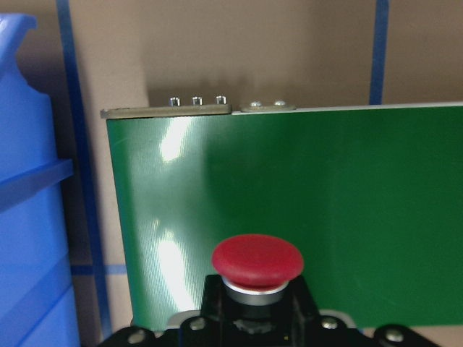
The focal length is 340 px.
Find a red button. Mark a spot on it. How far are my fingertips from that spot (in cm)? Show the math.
Where the fingertips would meet: at (259, 295), depth: about 16.0 cm
Red button: at (257, 262), depth: about 14.2 cm
Ahead = object depth - fingertip depth = 14.2 - 16.0 = -1.8 cm
Right of the fingertips: about -0.2 cm
Down from the fingertips: about -2.0 cm
Total distance = sqrt(ahead^2 + right^2 + down^2) = sqrt((-1.8)^2 + (-0.2)^2 + (-2.0)^2) = 2.7 cm
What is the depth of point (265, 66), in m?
0.26
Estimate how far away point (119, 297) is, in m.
0.32
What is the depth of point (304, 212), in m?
0.22
